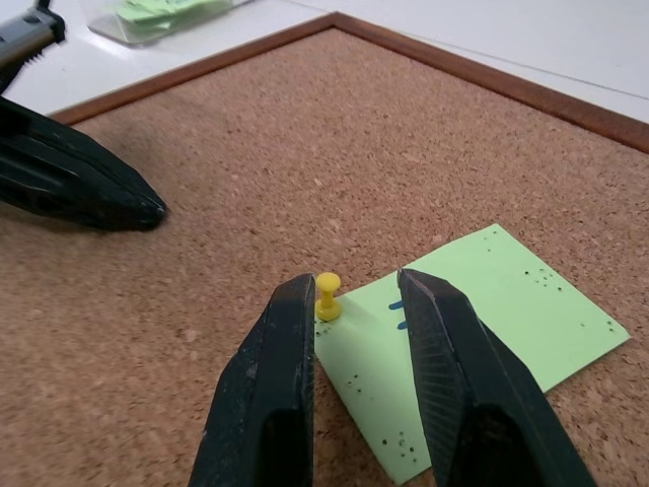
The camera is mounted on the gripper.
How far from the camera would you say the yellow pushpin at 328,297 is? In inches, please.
4.4 inches
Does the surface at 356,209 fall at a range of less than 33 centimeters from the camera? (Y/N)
Y
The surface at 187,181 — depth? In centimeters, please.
16.9 centimeters
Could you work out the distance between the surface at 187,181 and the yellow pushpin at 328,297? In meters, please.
0.092 meters
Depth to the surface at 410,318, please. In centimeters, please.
9.5 centimeters
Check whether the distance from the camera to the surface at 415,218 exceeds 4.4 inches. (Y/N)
Y
